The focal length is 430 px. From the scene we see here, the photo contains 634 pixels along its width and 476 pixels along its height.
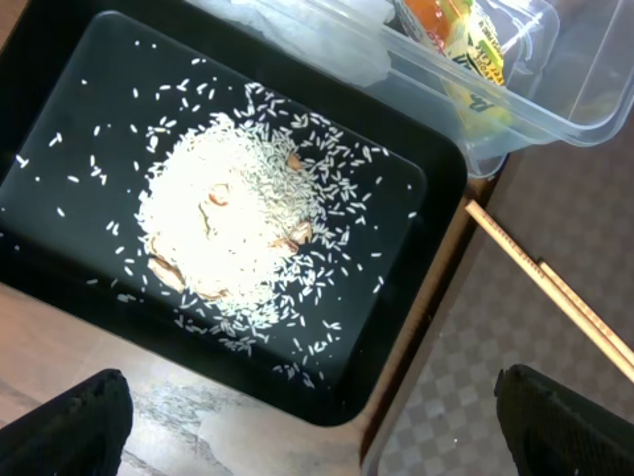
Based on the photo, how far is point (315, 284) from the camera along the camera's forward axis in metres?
0.29

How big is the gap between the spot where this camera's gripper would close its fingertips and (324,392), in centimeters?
19.9

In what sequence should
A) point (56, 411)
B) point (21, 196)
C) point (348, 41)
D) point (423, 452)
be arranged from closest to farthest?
point (56, 411)
point (348, 41)
point (21, 196)
point (423, 452)

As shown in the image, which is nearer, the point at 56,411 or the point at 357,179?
the point at 56,411

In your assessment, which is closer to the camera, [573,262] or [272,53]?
[272,53]

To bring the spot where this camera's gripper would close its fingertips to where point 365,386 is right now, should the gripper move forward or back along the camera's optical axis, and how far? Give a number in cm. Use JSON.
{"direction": "forward", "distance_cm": 16.7}

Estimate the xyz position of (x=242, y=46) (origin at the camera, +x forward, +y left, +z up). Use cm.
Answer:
(26.3, 4.6, 11.8)

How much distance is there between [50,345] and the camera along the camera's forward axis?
0.878 ft

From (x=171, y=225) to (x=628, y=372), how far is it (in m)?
0.34

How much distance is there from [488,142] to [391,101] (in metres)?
0.07

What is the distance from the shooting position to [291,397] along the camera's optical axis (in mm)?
272

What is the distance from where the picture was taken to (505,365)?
0.30 m

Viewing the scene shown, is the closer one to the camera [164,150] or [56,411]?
[56,411]

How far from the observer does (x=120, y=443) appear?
91 mm

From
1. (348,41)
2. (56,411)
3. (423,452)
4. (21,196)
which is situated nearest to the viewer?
(56,411)

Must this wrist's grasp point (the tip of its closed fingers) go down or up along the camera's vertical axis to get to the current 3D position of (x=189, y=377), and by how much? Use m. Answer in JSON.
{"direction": "down", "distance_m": 0.057}

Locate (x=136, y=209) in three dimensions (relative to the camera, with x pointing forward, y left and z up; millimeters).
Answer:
(273, 116, 18)

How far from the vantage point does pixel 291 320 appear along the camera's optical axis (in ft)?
0.93

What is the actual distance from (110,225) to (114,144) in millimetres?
52

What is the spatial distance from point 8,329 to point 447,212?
28.6 cm

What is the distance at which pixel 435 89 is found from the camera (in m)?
0.23

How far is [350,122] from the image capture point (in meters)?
0.29

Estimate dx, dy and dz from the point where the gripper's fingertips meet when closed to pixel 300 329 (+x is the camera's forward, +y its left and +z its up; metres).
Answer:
(0.189, 0.009, -0.027)

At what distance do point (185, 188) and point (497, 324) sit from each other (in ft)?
0.76

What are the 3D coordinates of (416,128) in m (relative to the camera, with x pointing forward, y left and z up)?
(0.266, -0.061, 0.067)

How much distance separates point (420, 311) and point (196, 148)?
18.6 cm

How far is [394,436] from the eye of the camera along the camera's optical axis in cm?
28.8
